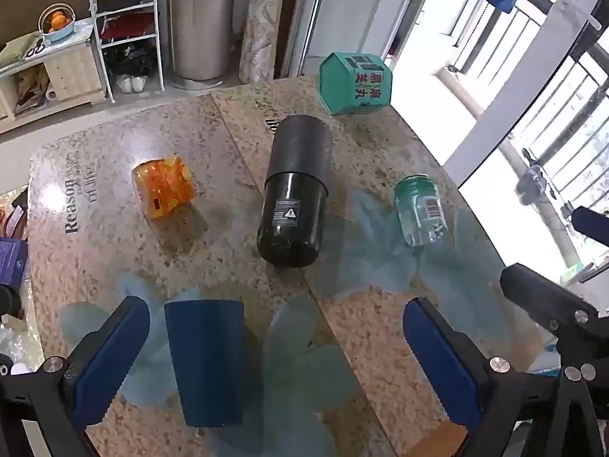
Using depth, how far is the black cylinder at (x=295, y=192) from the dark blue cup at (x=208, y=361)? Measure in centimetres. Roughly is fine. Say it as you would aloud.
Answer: eighteen centimetres
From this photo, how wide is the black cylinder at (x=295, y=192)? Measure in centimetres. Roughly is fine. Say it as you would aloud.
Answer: seven centimetres
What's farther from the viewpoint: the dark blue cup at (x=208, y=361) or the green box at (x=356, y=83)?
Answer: the green box
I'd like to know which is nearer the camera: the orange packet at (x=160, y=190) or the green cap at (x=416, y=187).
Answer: the orange packet
